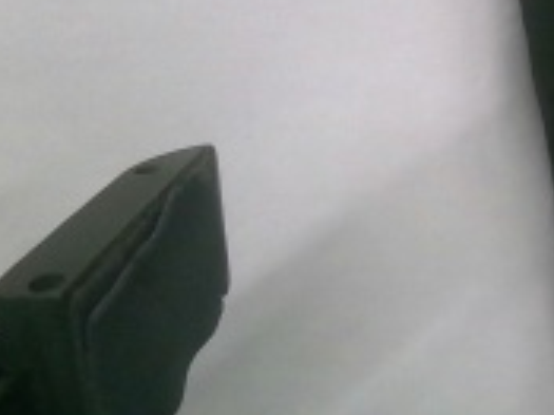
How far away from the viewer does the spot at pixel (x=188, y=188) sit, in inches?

3.5 in

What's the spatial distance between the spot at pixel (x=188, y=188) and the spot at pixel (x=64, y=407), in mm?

30 mm

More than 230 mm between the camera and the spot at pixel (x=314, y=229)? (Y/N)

N

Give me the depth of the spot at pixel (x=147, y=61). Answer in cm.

15.7 cm

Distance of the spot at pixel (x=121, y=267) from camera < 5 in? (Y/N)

Y

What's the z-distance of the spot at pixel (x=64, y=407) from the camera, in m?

0.069 m

